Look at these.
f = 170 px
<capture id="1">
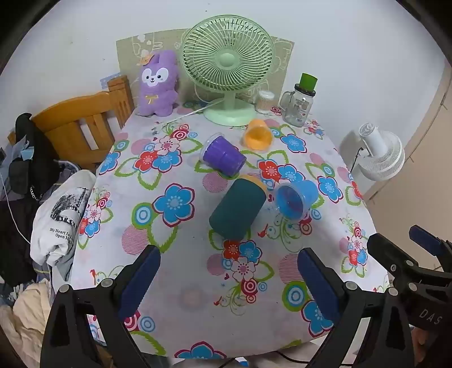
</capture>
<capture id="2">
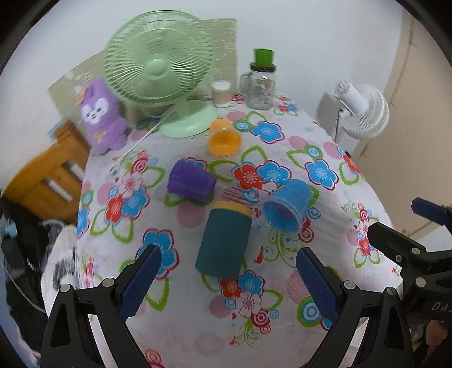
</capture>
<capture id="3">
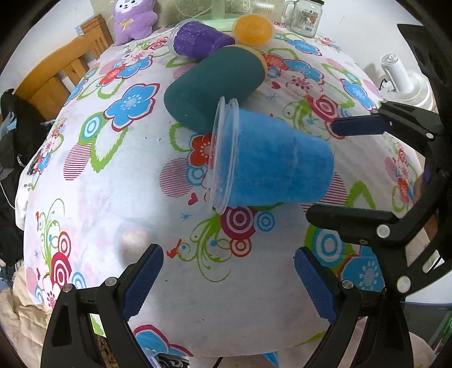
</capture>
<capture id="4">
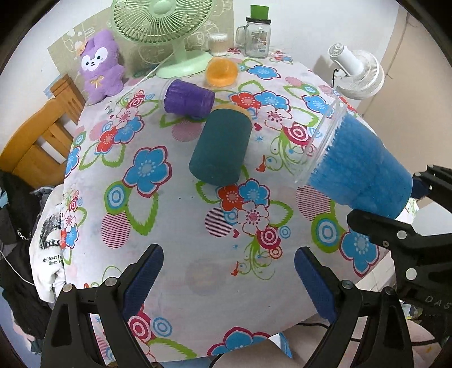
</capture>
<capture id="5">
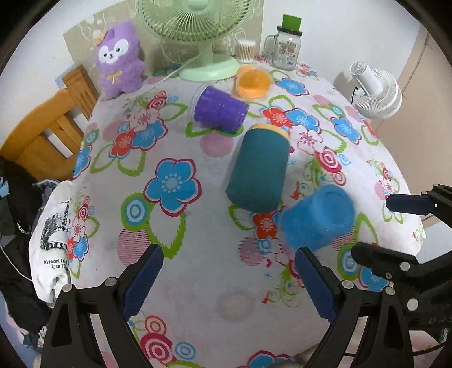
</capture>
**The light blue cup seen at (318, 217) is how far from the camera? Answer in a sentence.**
The light blue cup seen at (318, 217) is at a depth of 5.5 inches.

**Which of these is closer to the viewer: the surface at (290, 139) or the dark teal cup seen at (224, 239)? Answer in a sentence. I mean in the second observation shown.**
Between the surface at (290, 139) and the dark teal cup seen at (224, 239), the one that comes first in depth is the dark teal cup seen at (224, 239).

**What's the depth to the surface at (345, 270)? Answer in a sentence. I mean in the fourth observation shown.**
The estimated depth of the surface at (345, 270) from the camera is 7.3 inches.

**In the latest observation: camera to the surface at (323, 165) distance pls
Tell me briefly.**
The surface at (323, 165) is at a depth of 10.1 inches.

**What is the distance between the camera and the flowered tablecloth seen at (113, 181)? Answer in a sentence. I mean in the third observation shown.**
Measured from the camera, the flowered tablecloth seen at (113, 181) is 5.9 inches away.

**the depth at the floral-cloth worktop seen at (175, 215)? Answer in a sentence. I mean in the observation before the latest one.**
The floral-cloth worktop seen at (175, 215) is at a depth of 8.8 inches.

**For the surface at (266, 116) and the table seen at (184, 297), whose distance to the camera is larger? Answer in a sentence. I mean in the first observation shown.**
Between the surface at (266, 116) and the table seen at (184, 297), the one lying at greater depth is the surface at (266, 116).

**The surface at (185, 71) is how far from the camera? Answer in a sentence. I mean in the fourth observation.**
The range from the camera to the surface at (185, 71) is 14.3 inches.

